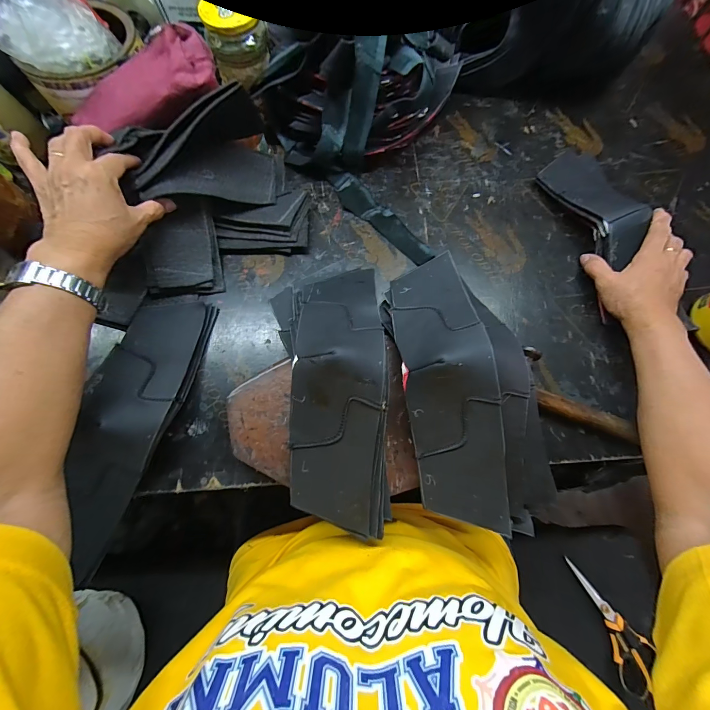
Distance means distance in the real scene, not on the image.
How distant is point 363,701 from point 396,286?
34.4 cm

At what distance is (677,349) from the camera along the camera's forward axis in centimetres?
31.8

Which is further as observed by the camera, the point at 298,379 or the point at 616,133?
the point at 616,133

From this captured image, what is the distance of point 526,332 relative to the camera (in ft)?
1.29

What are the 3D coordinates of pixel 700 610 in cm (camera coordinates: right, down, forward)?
(21.8, 16.1, 19.3)

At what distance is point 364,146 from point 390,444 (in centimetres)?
38.6

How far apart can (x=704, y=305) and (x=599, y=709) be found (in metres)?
0.44

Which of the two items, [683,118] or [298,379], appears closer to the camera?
[298,379]

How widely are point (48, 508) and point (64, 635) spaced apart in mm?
82

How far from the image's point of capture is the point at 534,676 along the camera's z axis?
0.17 metres

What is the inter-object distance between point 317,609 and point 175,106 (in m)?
0.50

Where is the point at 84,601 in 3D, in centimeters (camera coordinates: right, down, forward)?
(-33.0, 30.1, 37.3)

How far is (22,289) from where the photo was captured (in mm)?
246

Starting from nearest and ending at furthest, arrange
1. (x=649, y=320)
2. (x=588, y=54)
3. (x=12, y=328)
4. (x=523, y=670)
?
(x=523, y=670) < (x=12, y=328) < (x=649, y=320) < (x=588, y=54)

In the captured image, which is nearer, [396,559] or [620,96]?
[396,559]

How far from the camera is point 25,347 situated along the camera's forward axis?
0.23 m

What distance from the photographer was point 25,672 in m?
0.15

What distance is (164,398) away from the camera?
1.060ft

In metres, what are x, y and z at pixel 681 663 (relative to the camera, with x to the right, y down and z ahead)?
(0.197, 0.186, 0.184)

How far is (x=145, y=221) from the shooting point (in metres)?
0.33

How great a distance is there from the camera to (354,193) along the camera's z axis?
44.3 cm

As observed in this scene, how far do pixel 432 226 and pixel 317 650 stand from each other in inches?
18.20

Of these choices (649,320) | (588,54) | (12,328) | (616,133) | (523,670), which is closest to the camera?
(523,670)
